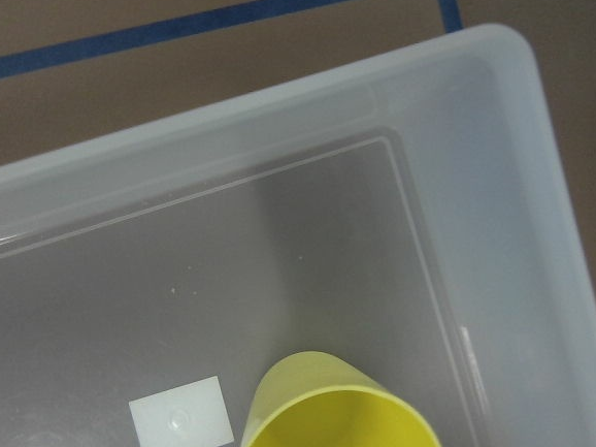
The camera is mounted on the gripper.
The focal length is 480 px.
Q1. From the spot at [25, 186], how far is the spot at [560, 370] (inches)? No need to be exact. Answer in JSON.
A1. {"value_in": 8}

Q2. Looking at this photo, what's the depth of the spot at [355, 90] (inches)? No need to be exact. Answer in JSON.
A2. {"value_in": 6}

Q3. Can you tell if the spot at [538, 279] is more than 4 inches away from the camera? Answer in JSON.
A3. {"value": true}

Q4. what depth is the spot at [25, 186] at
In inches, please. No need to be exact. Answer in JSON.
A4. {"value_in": 6}

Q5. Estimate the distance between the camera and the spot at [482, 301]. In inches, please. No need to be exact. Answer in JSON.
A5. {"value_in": 9}

